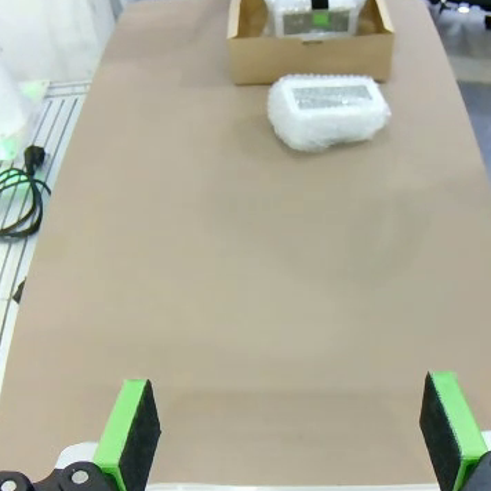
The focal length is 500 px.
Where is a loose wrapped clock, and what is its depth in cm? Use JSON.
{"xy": [326, 112], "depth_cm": 62.0}
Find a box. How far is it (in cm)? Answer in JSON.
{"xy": [309, 55], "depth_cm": 70.1}
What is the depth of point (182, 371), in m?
0.508
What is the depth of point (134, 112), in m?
0.726
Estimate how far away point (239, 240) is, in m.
0.595
